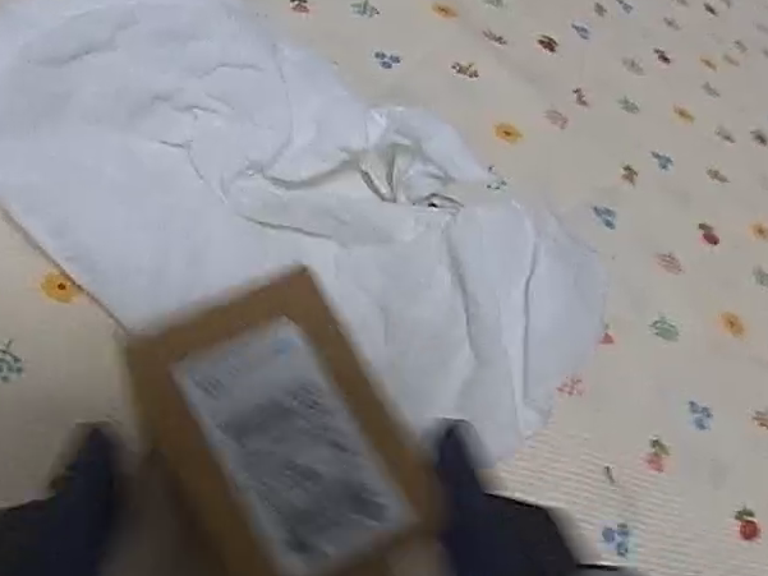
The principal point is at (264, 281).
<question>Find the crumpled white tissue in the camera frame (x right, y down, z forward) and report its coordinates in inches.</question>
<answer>(-0.1, -0.5, 6.2)</answer>
